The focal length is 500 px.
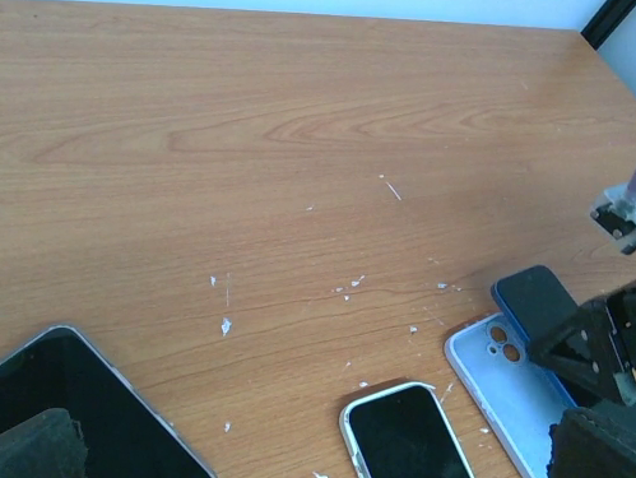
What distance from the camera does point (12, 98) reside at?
41.5 cm

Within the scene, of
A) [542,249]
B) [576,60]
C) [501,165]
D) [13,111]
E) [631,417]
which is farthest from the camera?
[576,60]

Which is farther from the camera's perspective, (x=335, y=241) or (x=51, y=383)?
(x=335, y=241)

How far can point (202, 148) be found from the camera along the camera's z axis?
1.460ft

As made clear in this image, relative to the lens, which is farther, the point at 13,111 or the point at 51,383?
the point at 13,111

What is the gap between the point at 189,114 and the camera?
463 millimetres

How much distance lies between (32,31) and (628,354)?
552 millimetres

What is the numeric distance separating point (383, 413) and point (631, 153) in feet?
1.73

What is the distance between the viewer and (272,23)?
22.89 inches

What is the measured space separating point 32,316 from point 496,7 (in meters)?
0.71

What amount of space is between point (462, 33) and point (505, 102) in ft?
0.44

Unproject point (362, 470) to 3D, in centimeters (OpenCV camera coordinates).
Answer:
(2.9, 15.1, 31.9)

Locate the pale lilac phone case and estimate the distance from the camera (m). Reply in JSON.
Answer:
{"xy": [502, 386], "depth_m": 0.391}

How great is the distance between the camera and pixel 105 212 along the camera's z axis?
14.99 inches

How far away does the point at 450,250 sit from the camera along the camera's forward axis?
1.517 feet

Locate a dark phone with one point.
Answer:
(84, 428)

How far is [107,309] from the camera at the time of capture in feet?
1.11

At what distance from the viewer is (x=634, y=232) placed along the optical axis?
1.033 feet

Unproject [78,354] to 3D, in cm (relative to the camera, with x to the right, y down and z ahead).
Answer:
(-15.0, 7.3, 30.6)
